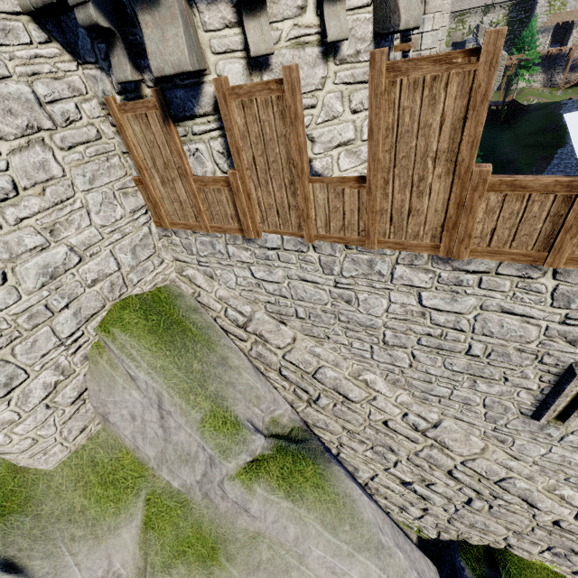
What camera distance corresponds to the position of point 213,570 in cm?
502

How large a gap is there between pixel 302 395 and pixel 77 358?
4615 millimetres

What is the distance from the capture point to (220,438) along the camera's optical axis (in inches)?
196

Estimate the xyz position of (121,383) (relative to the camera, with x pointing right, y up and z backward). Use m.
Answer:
(-2.94, -1.66, -5.07)

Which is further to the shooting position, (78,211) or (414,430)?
(414,430)

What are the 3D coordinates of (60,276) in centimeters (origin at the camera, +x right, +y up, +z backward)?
(-354, 19, -447)

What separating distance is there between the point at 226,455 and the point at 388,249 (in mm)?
4252

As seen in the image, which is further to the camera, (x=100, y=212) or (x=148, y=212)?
(x=148, y=212)

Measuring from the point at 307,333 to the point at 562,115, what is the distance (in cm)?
4799

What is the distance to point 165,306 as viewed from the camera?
5930mm

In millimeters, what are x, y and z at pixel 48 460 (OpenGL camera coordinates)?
(-4053, -2882, -4867)

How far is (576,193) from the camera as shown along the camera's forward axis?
2805 millimetres

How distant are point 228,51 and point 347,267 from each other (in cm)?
329

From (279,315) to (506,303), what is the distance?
151 inches

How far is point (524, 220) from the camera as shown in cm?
315

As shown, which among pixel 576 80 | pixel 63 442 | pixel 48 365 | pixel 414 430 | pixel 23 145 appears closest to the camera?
pixel 23 145

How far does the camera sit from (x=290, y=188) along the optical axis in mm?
4078

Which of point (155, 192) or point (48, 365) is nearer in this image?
point (48, 365)

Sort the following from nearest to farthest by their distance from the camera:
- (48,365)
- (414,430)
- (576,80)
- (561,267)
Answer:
(561,267) → (48,365) → (414,430) → (576,80)

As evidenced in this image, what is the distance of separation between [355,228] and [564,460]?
584 centimetres

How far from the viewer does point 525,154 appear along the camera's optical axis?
104 ft

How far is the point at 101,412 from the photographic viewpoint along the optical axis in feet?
17.3

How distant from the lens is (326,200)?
3977 millimetres
